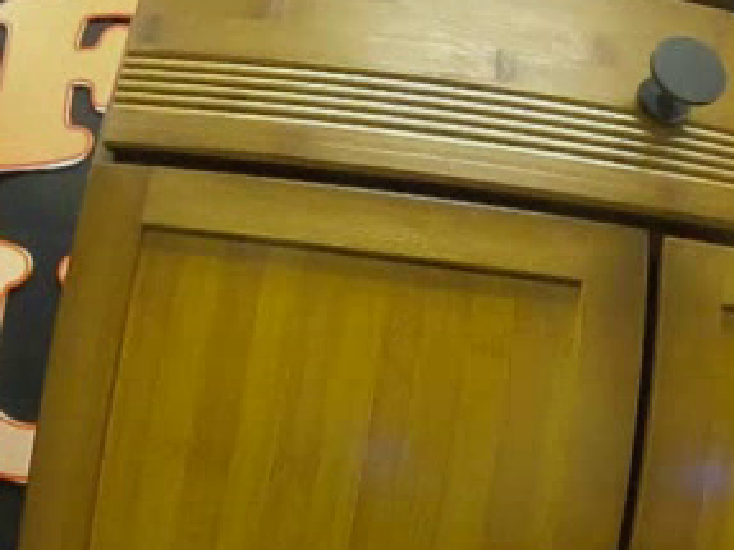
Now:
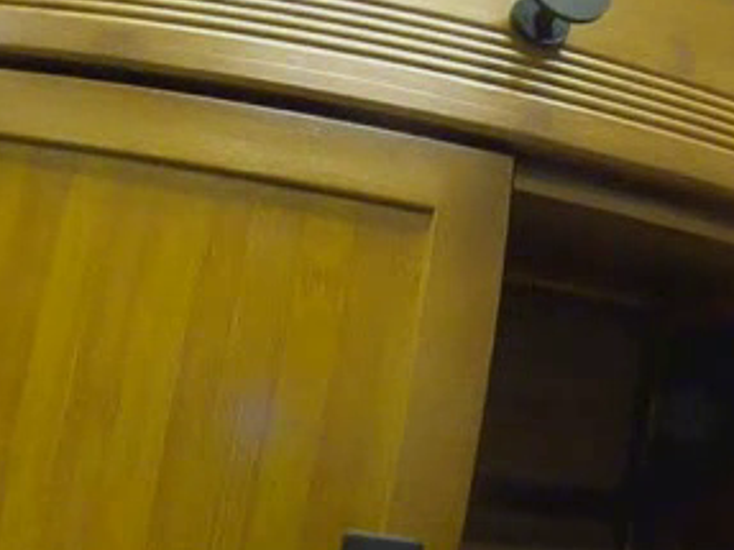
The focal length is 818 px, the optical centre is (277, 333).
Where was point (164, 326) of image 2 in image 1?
[355, 396]
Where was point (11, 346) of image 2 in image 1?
[220, 418]
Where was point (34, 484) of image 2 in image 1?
[244, 537]
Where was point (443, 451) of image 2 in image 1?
[599, 495]
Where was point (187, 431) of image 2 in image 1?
[379, 486]
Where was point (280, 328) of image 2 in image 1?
[455, 394]
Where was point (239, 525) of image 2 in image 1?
out of view
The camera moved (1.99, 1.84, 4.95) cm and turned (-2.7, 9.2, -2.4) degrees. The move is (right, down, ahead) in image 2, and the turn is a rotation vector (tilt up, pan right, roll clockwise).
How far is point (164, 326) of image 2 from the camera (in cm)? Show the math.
Match in image 1: (355, 396)
Lens distortion: too large to triangulate
Estimated depth: about 32.5 cm
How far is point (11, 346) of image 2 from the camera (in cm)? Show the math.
Match in image 1: (220, 418)
Lens distortion: too large to triangulate
Estimated depth: about 31.7 cm
